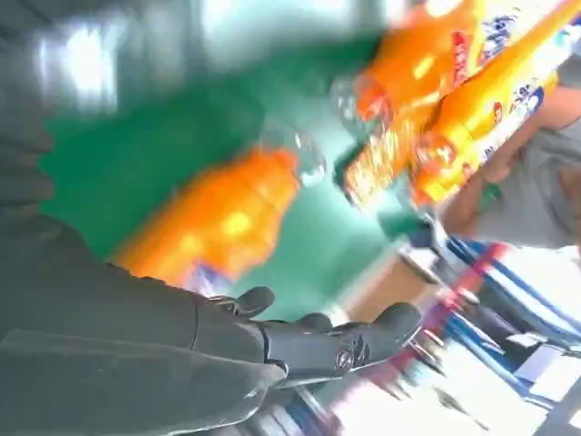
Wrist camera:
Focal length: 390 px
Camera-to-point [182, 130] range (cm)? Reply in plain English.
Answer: Somewhere near 27.4 cm.
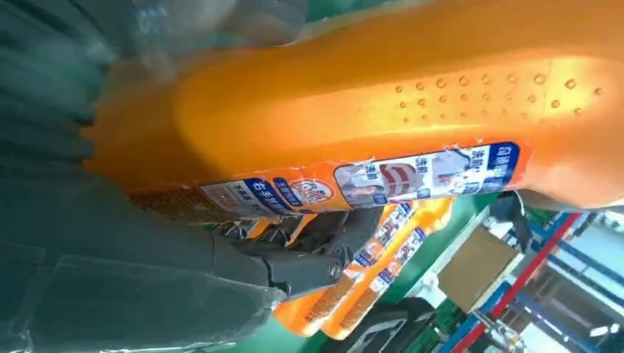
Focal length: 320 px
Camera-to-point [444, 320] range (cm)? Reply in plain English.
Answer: Somewhere near 232.4 cm.
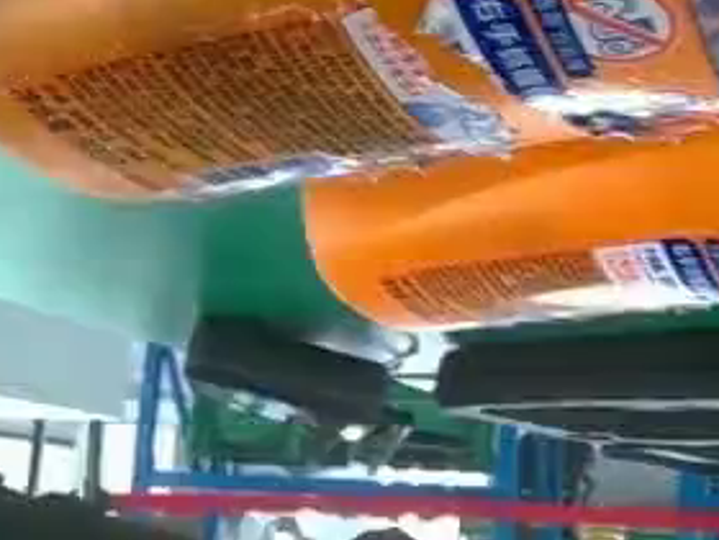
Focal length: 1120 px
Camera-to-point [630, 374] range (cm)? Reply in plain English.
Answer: Somewhere near 67.9 cm.
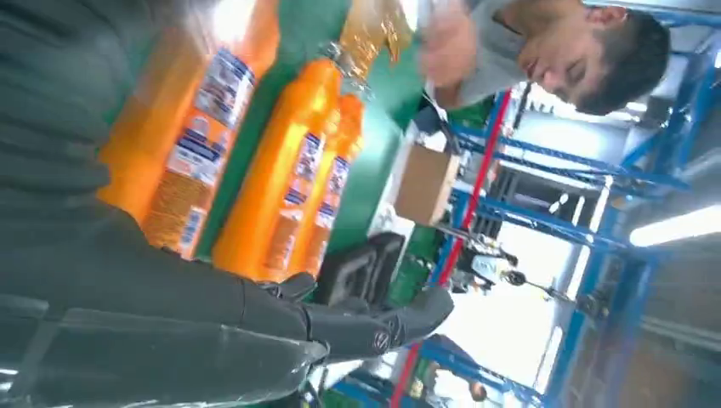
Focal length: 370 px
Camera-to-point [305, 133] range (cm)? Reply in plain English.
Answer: Somewhere near 41.8 cm.
